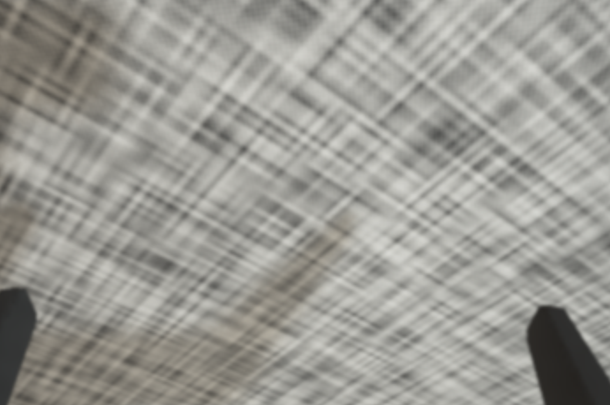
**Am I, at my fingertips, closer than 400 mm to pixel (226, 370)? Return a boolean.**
True

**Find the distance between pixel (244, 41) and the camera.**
About 168 mm.

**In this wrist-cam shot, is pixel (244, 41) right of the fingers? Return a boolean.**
False

